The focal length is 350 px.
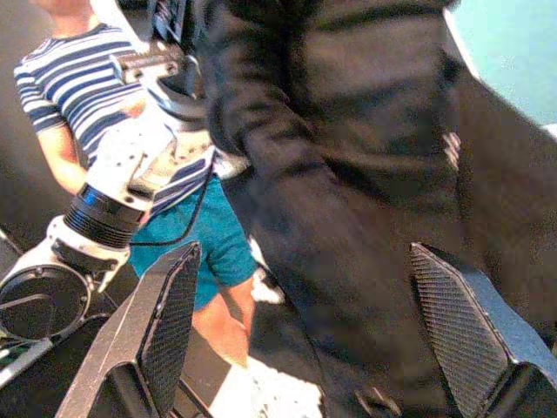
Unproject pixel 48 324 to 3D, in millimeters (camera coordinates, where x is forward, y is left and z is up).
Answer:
(269, 177, -93)

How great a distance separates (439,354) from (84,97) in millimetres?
1062

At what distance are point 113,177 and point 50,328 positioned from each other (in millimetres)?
127

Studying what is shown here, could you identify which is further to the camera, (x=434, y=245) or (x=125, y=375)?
(x=434, y=245)

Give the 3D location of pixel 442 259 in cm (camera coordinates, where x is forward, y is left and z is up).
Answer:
(9.6, -4.5, -1.5)

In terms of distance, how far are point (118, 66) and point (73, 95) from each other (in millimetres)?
900

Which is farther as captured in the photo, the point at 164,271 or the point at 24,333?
the point at 24,333

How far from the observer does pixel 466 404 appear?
79 mm

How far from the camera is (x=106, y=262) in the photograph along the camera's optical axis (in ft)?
0.943

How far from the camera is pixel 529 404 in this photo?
0.226ft

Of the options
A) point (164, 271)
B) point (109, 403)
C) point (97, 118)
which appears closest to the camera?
point (109, 403)

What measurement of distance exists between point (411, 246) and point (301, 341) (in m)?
0.050

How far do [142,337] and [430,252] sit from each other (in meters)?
0.074

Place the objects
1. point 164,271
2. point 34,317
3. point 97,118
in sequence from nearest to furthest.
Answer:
1. point 164,271
2. point 34,317
3. point 97,118

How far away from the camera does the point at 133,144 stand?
0.874ft

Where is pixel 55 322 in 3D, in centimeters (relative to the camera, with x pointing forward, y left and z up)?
(27.1, 17.3, -9.2)

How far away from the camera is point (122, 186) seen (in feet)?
0.897

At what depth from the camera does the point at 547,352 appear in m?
0.069

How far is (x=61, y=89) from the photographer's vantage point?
935mm

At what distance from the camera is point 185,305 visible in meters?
0.095

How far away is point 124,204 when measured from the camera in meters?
0.278

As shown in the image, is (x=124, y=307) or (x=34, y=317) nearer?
(x=124, y=307)

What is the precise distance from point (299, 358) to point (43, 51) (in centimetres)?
114.2
